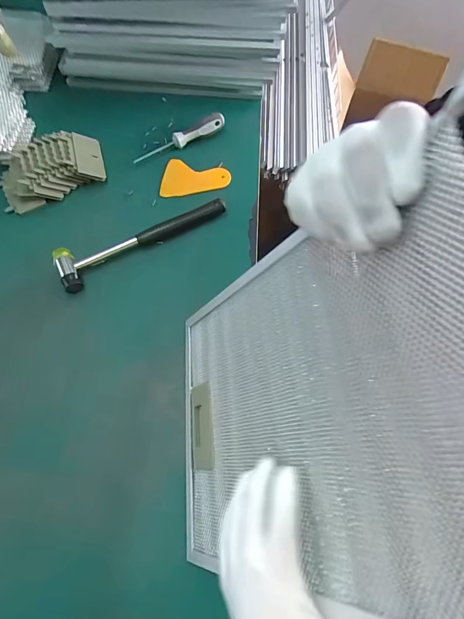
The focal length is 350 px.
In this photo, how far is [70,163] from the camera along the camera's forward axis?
50.3cm

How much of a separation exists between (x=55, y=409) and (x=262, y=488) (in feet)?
0.96

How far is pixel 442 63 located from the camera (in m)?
1.08

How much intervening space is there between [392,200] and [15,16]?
65.2cm

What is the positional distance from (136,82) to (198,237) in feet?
0.96

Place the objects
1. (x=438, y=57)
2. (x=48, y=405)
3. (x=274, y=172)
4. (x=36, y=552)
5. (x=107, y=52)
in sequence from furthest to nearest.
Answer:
(x=438, y=57) → (x=274, y=172) → (x=107, y=52) → (x=48, y=405) → (x=36, y=552)

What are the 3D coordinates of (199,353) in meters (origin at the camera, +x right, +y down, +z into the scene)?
(-0.038, 0.051, 0.408)

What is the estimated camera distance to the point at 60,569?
36.2cm

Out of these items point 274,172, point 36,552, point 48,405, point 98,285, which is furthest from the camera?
point 274,172

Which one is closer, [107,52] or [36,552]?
[36,552]

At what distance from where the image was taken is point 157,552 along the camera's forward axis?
15.20 inches

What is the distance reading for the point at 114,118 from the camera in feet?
1.97

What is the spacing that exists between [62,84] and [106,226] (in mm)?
294

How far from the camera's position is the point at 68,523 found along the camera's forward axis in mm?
386

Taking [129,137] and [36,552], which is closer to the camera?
[36,552]

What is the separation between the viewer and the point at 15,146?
522mm

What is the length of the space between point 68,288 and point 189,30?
40.6cm

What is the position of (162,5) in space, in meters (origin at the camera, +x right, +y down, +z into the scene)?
(-0.092, -0.404, 0.467)

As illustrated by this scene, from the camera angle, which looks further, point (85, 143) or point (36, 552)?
point (85, 143)

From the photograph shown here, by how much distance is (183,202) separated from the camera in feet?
1.72

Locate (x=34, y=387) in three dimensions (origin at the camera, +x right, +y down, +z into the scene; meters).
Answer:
(-0.239, 0.095, 0.426)

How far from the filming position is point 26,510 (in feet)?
1.26

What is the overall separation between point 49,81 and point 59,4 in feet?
0.49
